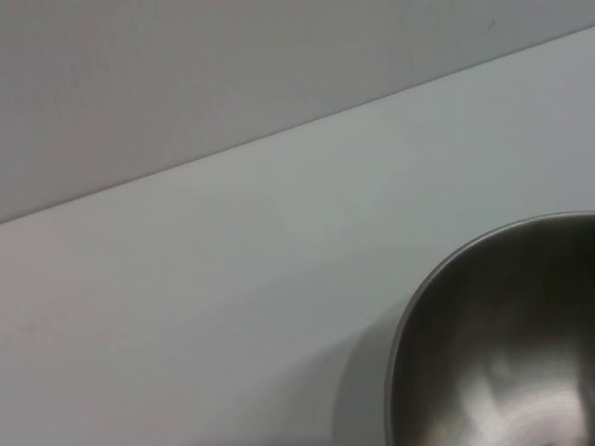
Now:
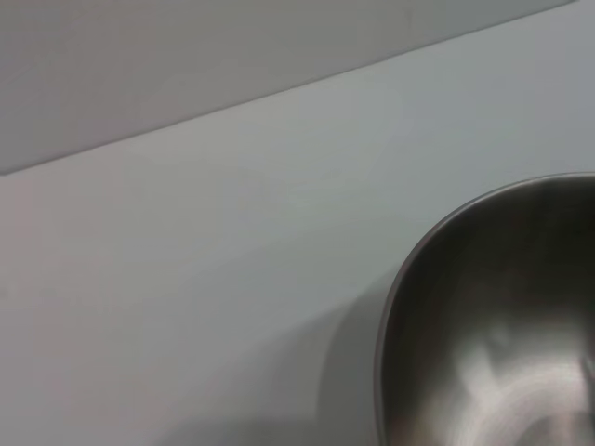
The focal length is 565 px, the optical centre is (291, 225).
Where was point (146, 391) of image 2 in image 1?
[169, 418]
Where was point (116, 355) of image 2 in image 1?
[141, 383]
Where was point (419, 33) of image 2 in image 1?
[426, 71]
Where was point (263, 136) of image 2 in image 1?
[277, 171]
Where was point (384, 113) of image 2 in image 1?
[392, 148]
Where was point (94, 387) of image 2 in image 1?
[121, 414]
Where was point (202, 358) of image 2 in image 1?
[221, 386]
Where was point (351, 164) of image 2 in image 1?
[362, 198]
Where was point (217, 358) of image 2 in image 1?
[235, 386]
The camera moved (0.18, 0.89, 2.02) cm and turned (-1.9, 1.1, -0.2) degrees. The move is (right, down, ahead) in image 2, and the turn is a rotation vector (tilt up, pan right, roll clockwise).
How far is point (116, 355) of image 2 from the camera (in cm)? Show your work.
Match in image 1: (141, 383)
Lens distortion: small
With the camera's turn undone = (141, 383) rotated by (1.9, -1.1, 0.2) degrees = (130, 363)
Shift in x = 130 − 116 = 14 px
Pixels from centre = 130 − 291 = -161 px
Depth = (focal length × move right − pixels from centre × move ahead) ÷ shift = (565 × 0.18 − (-161) × 2.02) ÷ 14 = (101.7 − (-325.22)) ÷ 14 = 426.92 ÷ 14 = 30.5 cm
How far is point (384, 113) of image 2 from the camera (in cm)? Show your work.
Match in image 1: (392, 148)
Lens distortion: small
With the camera's turn undone = (392, 148) rotated by (1.9, -1.1, 0.2) degrees = (382, 129)
Shift in y = 129 − 113 = 16 px
Pixels from centre = 129 − 225 = -96 px
Depth = (focal length × move down − pixels from centre × move ahead) ÷ shift = (565 × 0.89 − (-96) × 2.02) ÷ 16 = (502.85 − (-193.92)) ÷ 16 = 696.77 ÷ 16 = 43.5 cm
